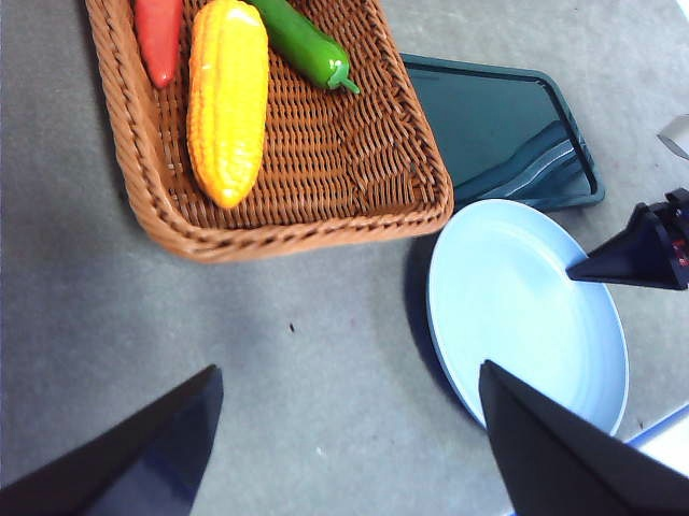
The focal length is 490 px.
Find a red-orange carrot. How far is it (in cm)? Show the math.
Position in the image: (157, 37)
Edges: (139, 44), (179, 44)
Apparent size = 179 − 139 = 40 px
Physical size ≈ 2.3 cm
Distance from the camera = focal length × physical size ÷ apparent size = 490 × 2.3 ÷ 40 = 28.2 cm
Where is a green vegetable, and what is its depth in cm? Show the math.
Position in the image: (304, 44)
Edges: (288, 64), (317, 27)
Apparent size = √((317 − 288)² + (64 − 27)²) = 47 px
Physical size ≈ 3.2 cm
Distance from the camera = focal length × physical size ÷ apparent size = 490 × 3.2 ÷ 47 = 33.4 cm
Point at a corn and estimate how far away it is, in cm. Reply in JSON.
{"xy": [227, 99], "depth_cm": 27.6}
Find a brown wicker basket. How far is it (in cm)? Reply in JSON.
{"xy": [324, 230], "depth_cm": 26.3}
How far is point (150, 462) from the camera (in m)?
0.087
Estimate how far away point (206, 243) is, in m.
0.232
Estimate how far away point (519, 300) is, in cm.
40.7
